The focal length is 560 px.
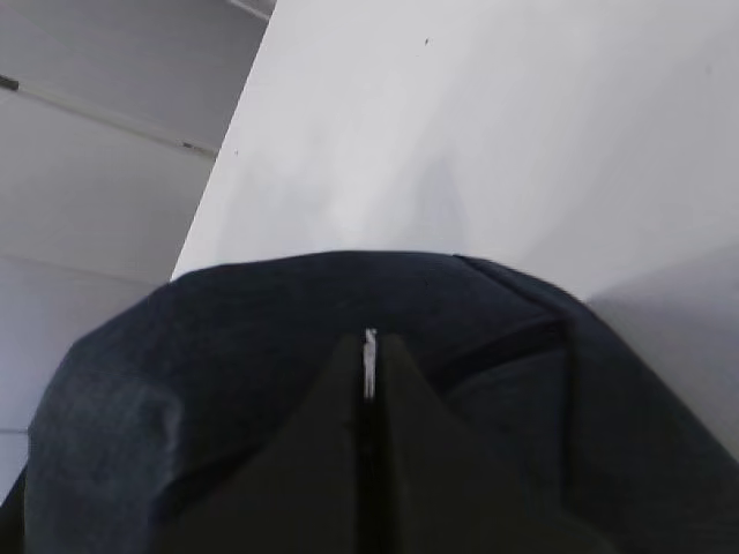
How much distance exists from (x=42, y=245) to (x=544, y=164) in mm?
970

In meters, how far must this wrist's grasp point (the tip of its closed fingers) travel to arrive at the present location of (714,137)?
0.150

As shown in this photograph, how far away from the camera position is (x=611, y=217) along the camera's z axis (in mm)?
217

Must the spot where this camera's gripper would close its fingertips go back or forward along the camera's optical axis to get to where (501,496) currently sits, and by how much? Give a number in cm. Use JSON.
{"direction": "back", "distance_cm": 5.5}

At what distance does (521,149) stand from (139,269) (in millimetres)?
955

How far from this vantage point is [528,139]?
257 millimetres

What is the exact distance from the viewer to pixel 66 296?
39.66 inches

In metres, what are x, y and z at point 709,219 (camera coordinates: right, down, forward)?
(0.111, -0.012, 0.188)

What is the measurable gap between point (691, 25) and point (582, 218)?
0.078 meters

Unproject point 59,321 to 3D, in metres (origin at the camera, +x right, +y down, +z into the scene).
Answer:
(-0.550, 0.115, 1.004)

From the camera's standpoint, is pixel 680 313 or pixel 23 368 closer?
pixel 680 313

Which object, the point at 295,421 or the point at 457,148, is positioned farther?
the point at 457,148

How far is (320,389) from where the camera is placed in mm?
94

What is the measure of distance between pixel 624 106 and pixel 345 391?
18.3cm

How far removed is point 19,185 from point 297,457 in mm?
1048

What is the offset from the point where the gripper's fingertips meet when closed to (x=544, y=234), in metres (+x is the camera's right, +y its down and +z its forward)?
(0.074, -0.034, 0.119)

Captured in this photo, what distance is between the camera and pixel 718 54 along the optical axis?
0.641 feet

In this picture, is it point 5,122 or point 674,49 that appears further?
point 5,122

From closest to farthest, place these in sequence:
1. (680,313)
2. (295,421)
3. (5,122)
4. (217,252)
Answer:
(295,421) < (680,313) < (217,252) < (5,122)

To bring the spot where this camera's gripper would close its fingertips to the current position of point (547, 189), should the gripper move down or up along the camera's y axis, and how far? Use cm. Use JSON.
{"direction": "up", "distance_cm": 5.4}

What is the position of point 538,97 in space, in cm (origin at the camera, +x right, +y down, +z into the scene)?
(7.5, -7.2, 25.8)

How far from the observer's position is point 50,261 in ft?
3.230

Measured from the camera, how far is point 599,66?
0.234 meters

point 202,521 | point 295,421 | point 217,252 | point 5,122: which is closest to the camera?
point 202,521

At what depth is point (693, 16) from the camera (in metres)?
0.206

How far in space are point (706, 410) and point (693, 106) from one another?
10.3 centimetres

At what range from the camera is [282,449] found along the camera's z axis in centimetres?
7.7
